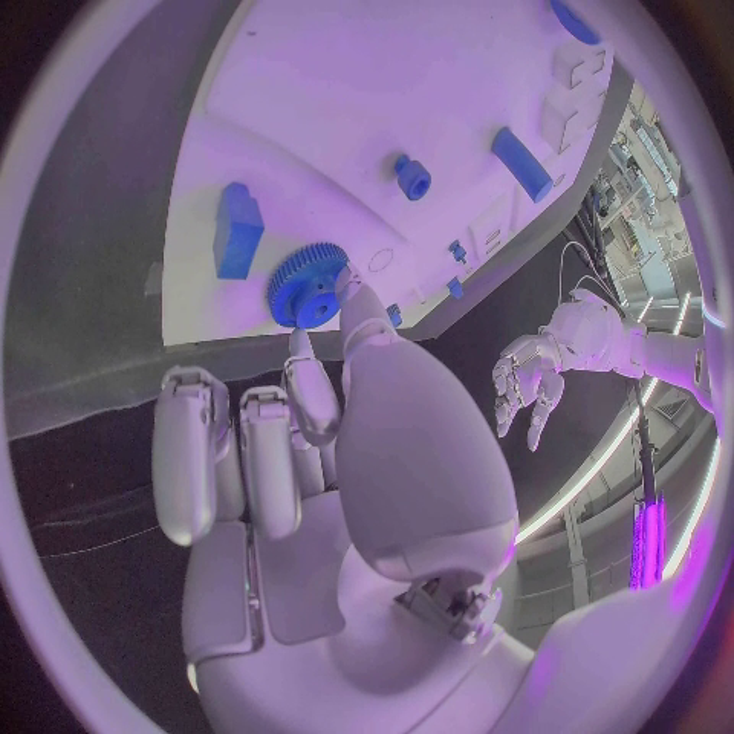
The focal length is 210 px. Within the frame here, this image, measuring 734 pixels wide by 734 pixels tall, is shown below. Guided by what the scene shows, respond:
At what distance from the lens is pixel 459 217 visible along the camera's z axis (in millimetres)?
159

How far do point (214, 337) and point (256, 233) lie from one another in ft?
0.314

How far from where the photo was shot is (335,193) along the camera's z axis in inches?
3.50

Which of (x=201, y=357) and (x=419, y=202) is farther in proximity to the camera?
(x=201, y=357)

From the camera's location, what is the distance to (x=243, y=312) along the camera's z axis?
12.5 centimetres

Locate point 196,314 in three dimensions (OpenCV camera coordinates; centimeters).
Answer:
(-9.8, -2.5, 9.9)

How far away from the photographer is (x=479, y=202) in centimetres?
14.9

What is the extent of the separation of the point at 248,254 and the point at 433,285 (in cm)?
26.1

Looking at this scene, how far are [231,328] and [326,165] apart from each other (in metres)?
0.109

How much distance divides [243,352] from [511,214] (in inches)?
12.52

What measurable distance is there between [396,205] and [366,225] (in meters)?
0.026

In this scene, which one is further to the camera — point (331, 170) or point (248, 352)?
point (248, 352)

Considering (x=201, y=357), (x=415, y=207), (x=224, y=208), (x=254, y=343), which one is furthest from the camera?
(x=254, y=343)

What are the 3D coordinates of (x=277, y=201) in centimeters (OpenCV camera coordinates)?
(-3.7, -6.0, 7.7)

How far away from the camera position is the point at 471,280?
0.366 meters

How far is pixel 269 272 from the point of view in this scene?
0.361 feet

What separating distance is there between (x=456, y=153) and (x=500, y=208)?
0.447 feet

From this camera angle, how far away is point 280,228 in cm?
9.0

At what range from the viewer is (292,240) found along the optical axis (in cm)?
10.1

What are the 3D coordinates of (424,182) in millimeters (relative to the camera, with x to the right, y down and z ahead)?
(28, -65, 74)

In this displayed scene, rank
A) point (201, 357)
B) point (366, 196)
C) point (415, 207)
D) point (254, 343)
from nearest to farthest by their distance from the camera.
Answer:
point (366, 196), point (415, 207), point (201, 357), point (254, 343)

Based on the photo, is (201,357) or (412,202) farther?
(201,357)

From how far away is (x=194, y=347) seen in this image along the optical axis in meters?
0.125
